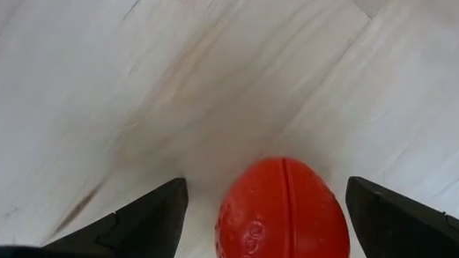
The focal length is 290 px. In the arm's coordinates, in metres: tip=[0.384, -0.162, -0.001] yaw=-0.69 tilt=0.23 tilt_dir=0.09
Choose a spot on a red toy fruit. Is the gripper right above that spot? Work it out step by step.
Red toy fruit: pixel (281, 225)
Spot straight below the gripper: (258, 189)
Gap right in the image ≈ 0.000 m
Gap up in the image ≈ -0.001 m
Image right, in the arm's axes = (cos(yaw), sin(yaw)) = (cos(-0.69), sin(-0.69)) = (0.771, -0.637)
Image up, in the arm's axes = (-sin(yaw), cos(yaw)) = (0.637, 0.771)
Move = gap right · image right + gap up · image up = 0.000 · (0.771, -0.637) + (-0.001) · (0.637, 0.771) = (-0.001, -0.001) m
Goal = tip + move = (0.384, -0.162) + (-0.001, -0.001) = (0.383, -0.163) m
Distance to move = √((-0.001)² + (-0.001)²) = 0.001 m
Lined up (within 0.02 m)? 0.001 < 0.02, so yes
